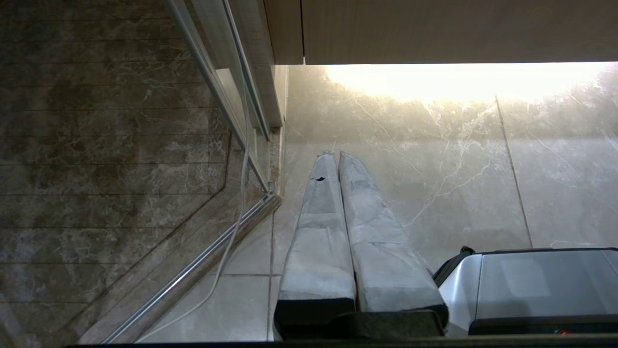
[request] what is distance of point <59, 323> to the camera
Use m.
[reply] Depth: 0.609 m.
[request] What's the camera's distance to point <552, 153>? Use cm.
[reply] Maybe 74.6 cm.
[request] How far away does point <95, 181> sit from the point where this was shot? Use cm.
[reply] Point <95, 181> sits about 70.4 cm away.
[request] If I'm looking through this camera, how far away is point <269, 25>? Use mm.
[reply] Point <269, 25> sits about 521 mm away.
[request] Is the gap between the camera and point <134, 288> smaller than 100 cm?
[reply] yes
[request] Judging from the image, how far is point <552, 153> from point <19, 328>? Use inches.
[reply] The distance is about 47.3 in.
